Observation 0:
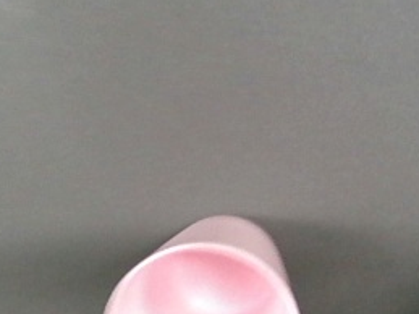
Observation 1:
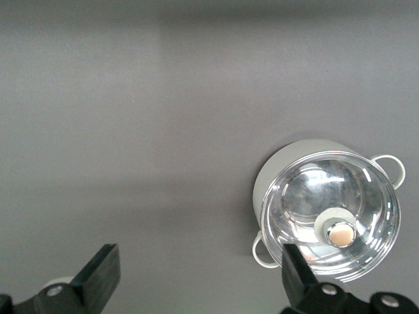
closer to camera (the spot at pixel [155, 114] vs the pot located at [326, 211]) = the pot located at [326, 211]
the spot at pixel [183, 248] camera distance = 0.655 m
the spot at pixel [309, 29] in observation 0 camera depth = 0.293 m
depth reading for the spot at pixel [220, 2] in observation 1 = 0.544 m
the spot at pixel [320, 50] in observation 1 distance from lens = 0.550 m
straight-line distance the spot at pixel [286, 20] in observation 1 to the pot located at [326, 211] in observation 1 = 0.374 m
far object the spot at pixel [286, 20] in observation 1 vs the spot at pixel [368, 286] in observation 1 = the spot at pixel [368, 286] in observation 1
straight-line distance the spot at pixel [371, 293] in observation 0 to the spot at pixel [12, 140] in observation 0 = 0.195 m
